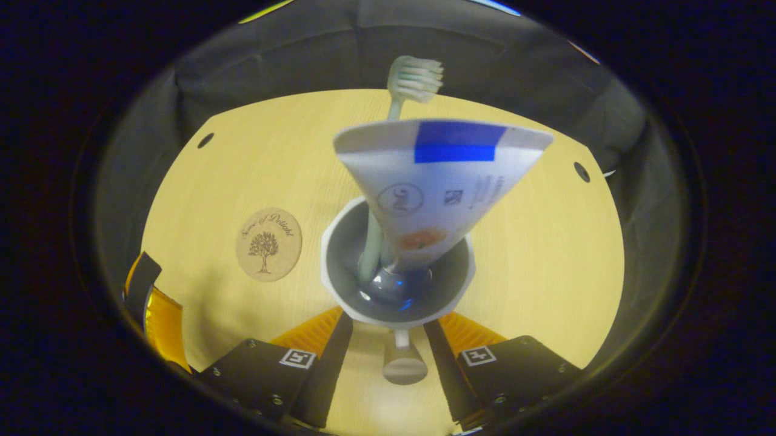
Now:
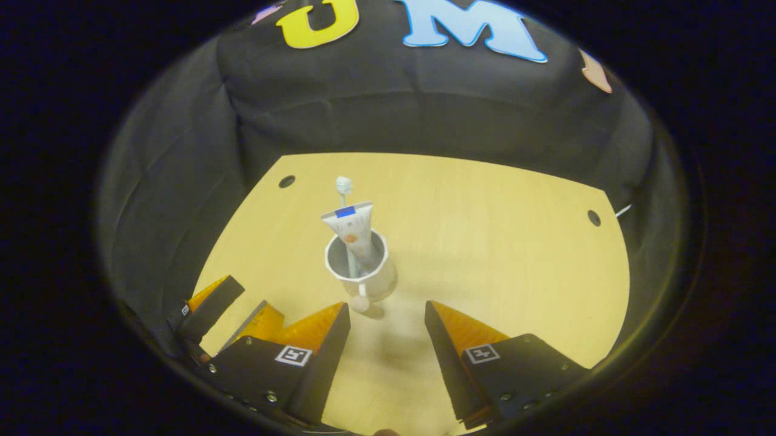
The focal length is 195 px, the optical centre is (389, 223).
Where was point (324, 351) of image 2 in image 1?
on the gripper
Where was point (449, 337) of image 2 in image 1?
on the gripper
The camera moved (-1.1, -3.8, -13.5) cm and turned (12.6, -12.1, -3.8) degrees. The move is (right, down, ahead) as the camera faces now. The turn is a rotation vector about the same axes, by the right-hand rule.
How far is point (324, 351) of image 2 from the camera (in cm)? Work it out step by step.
Same point in image 1: it moves with the camera, so can't triangulate
Depth ≈ 7.8 cm
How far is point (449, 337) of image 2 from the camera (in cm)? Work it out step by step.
Same point in image 1: it moves with the camera, so can't triangulate
Depth ≈ 9.0 cm
